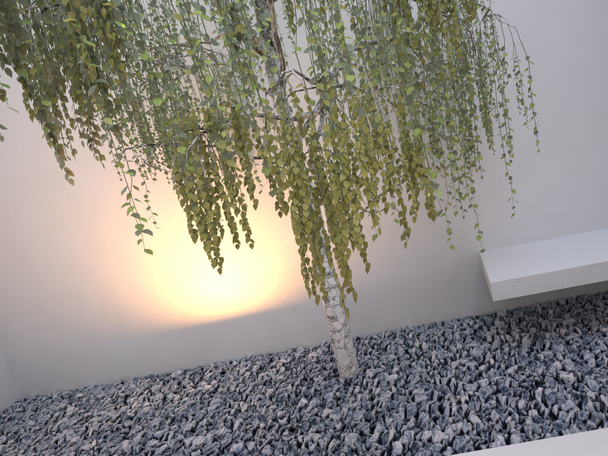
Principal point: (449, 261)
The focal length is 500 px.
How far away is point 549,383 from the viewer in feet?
7.47

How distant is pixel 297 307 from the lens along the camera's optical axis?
3.25 m

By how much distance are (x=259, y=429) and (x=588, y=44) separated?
270 cm

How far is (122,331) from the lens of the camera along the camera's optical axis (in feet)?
10.7

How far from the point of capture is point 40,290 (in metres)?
3.20

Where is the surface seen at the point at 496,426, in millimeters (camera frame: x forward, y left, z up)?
(2015, -221, -663)

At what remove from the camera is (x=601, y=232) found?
3.08 meters

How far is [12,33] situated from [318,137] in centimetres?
93

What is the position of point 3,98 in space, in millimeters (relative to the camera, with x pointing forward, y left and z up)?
(1574, 1402, 516)

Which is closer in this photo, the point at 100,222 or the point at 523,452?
the point at 523,452

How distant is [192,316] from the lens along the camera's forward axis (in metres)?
3.26

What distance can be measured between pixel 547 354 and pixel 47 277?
3.15 metres

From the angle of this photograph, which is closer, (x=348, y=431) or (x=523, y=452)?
(x=523, y=452)

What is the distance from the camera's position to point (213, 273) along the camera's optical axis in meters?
3.19

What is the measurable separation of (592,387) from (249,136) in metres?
2.34

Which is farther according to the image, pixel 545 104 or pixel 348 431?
pixel 545 104

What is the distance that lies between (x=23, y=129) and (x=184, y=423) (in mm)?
2039

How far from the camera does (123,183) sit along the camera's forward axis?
304 cm

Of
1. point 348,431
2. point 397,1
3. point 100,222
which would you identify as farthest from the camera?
point 100,222

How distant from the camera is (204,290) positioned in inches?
127

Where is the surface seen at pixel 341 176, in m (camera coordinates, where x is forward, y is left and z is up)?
(1.41, 0.30, 0.24)

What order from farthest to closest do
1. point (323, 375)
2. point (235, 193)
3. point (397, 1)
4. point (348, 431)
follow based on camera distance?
point (323, 375) > point (348, 431) > point (397, 1) > point (235, 193)

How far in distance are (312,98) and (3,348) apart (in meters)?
2.62
